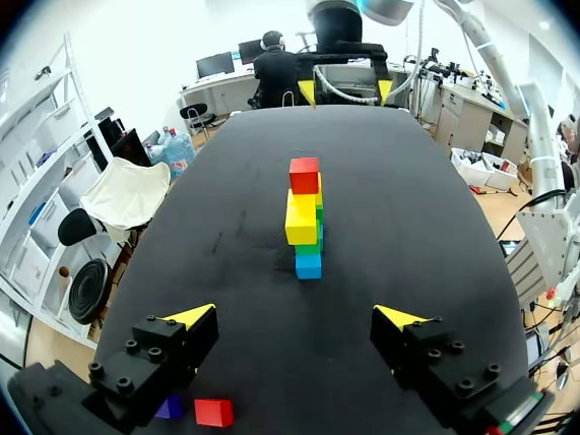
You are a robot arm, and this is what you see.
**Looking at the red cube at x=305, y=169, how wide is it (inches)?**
1.2 in.

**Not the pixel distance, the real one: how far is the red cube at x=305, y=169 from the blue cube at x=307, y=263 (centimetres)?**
10.9 cm.

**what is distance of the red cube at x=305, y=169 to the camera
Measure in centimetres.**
22.5 cm.

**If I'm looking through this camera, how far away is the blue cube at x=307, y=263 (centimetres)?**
25.1 cm.

